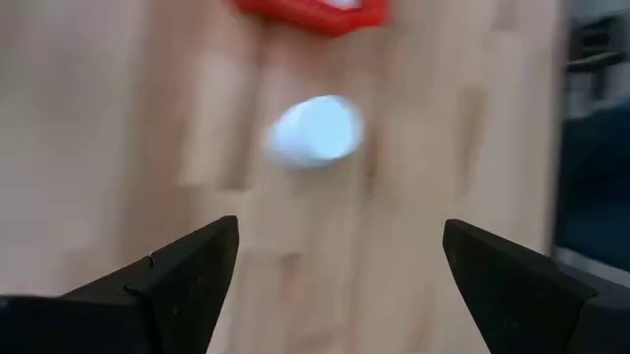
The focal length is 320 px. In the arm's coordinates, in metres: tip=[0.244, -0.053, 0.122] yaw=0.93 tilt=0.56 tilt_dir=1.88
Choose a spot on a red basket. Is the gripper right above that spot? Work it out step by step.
Red basket: at (329, 20)
Spot straight below the gripper: (269, 224)
Gap right in the image ~ 0.033 m
Gap up in the image ~ 0.142 m
Image right, in the arm's axes = (cos(yaw), sin(yaw)) = (cos(0.93), sin(0.93)) = (0.598, 0.802)
Image up, in the arm's axes = (-sin(yaw), cos(yaw)) = (-0.802, 0.598)
Move = gap right * image right + gap up * image up = 0.033 * (0.598, 0.802) + 0.142 * (-0.802, 0.598) = (-0.094, 0.111) m
New position = tip + move = (0.244, -0.053) + (-0.094, 0.111) = (0.150, 0.058) m
Distance to move = sqrt((-0.094)**2 + 0.111**2) = 0.145 m
Lined up (within 0.02 m)? 0.145 >= 0.02, so no
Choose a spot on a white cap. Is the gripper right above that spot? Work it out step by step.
White cap: at (316, 134)
Spot straight below the gripper: (269, 224)
Gap right in the image ~ 0.010 m
Gap up in the image ~ 0.050 m
Image right, in the arm's axes = (cos(yaw), sin(yaw)) = (cos(0.93), sin(0.93)) = (0.598, 0.802)
Image up, in the arm's axes = (-sin(yaw), cos(yaw)) = (-0.802, 0.598)
Move = gap right * image right + gap up * image up = 0.010 * (0.598, 0.802) + 0.050 * (-0.802, 0.598) = (-0.034, 0.038) m
New position = tip + move = (0.244, -0.053) + (-0.034, 0.038) = (0.210, -0.015) m
Distance to move = sqrt((-0.034)**2 + 0.038**2) = 0.051 m
Lined up (within 0.02 m)? 0.051 >= 0.02, so no
